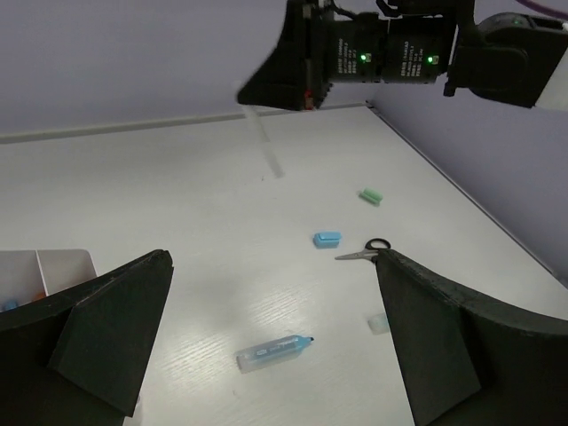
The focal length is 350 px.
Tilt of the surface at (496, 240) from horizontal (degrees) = 0
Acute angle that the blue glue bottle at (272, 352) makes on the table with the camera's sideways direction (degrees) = 21
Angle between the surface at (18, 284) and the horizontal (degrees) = 79
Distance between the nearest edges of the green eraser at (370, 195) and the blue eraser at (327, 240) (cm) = 14
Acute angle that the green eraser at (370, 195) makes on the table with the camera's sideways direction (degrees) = 33
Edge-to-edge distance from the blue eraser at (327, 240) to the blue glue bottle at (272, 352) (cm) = 17
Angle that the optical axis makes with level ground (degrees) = 45
